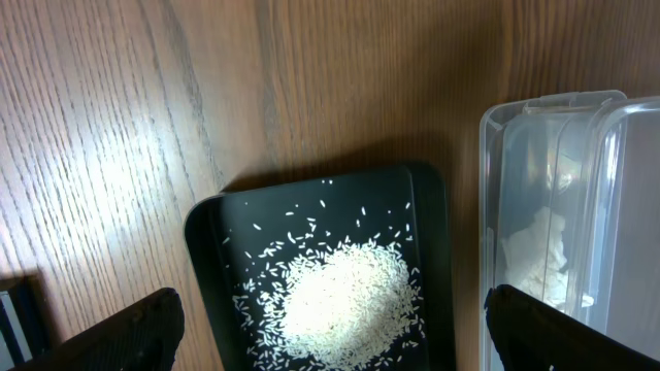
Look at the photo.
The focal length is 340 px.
Is the arm lined up on the black tray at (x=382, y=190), give or take 4.4 cm? Answer yes or no. no
Along the gripper's pointing direction, how far is the fingertip plane from the black tray? Measure in cm. About 18.0 cm along the axis.
